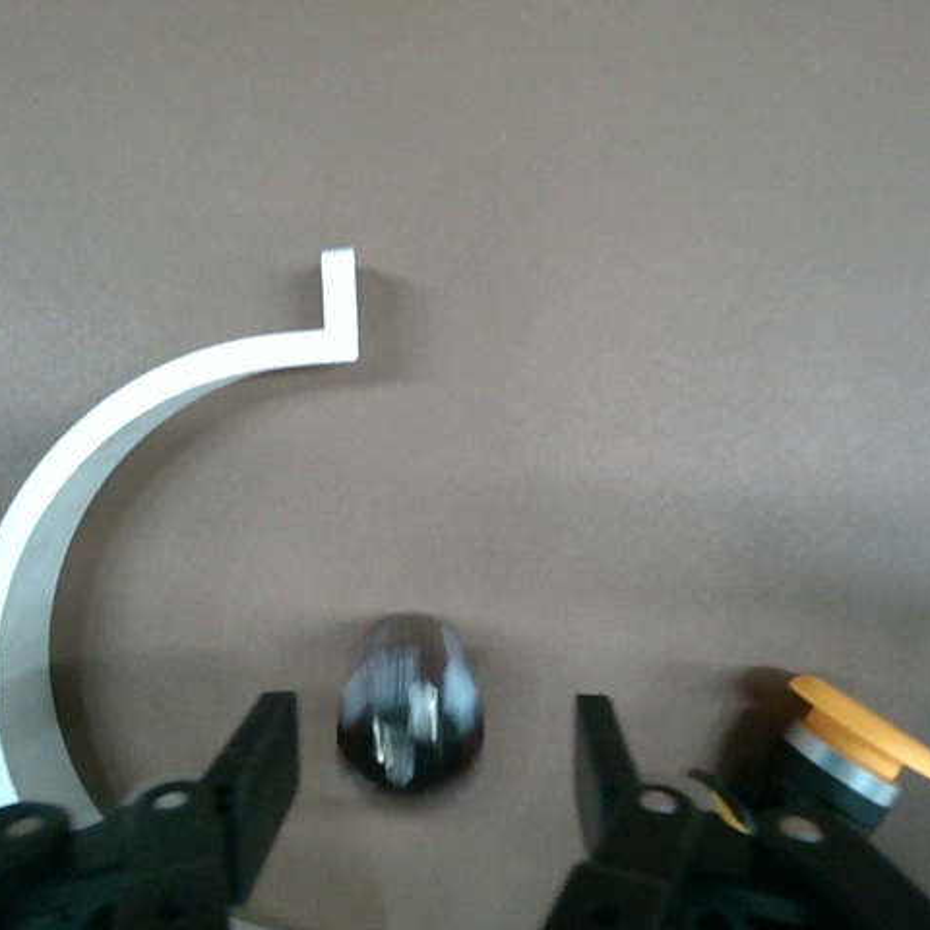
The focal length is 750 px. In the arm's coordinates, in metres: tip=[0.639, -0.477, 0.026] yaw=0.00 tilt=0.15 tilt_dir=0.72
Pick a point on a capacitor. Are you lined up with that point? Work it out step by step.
Capacitor: at (411, 704)
Spot straight below the gripper: (433, 757)
Gap right in the picture ≈ -0.005 m
Gap up in the picture ≈ 0.017 m
Picture right, in the arm's axes = (cos(yaw), sin(yaw)) = (cos(0.00), sin(0.00)) = (1.000, 0.000)
Picture up, in the arm's axes = (-sin(yaw), cos(yaw)) = (0.000, 1.000)
Move = gap right × picture right + gap up × picture up = -0.005 × (1.000, 0.000) + 0.017 × (0.000, 1.000) = (-0.005, 0.017) m
New position = tip + move = (0.639, -0.477) + (-0.005, 0.017) = (0.634, -0.460) m
Length of the move = √((-0.005)² + 0.017²) = 0.018 m
Lined up (within 0.02 m)? 0.018 < 0.02, so yes
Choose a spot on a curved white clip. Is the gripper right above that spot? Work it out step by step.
Curved white clip: at (59, 526)
Spot straight below the gripper: (433, 757)
Gap right in the picture ≈ -0.084 m
Gap up in the picture ≈ 0.052 m
Picture right, in the arm's axes = (cos(yaw), sin(yaw)) = (cos(0.00), sin(0.00)) = (1.000, 0.000)
Picture up, in the arm's axes = (-sin(yaw), cos(yaw)) = (0.000, 1.000)
Move = gap right × picture right + gap up × picture up = -0.084 × (1.000, 0.000) + 0.052 × (0.000, 1.000) = (-0.084, 0.052) m
New position = tip + move = (0.639, -0.477) + (-0.084, 0.052) = (0.555, -0.425) m
Length of the move = √((-0.084)² + 0.052²) = 0.099 m
Lined up (within 0.02 m)? 0.099 ≥ 0.02, so no
